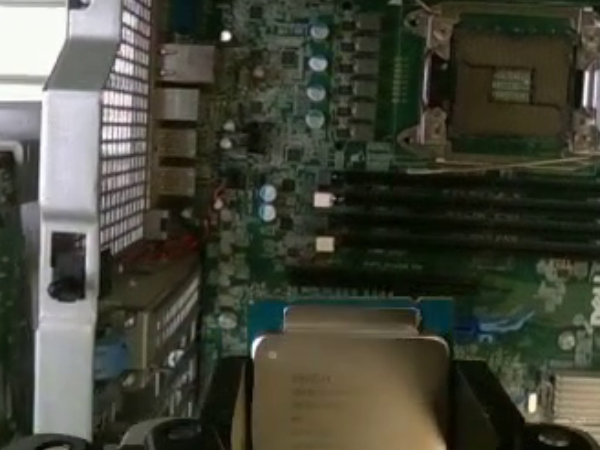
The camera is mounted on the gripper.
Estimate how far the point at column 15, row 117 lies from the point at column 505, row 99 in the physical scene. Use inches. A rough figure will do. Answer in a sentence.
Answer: Taking depth into account, the point at column 505, row 99 and the point at column 15, row 117 are 10 inches apart.
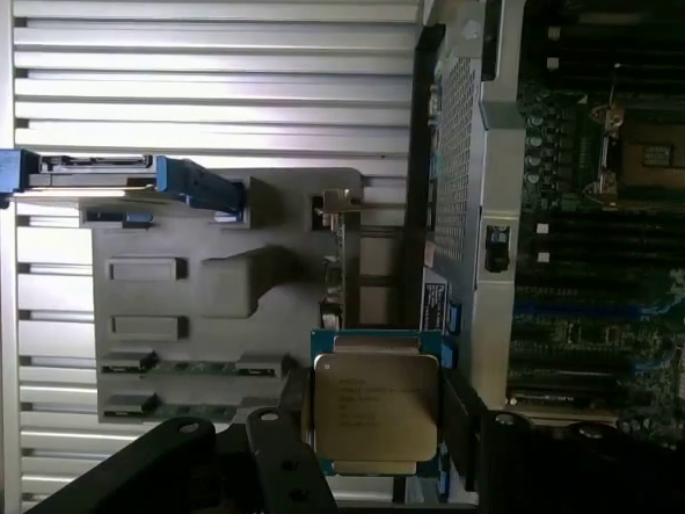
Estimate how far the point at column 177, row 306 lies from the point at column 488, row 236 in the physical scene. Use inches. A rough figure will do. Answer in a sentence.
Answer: Taking depth into account, the point at column 488, row 236 and the point at column 177, row 306 are 10 inches apart.
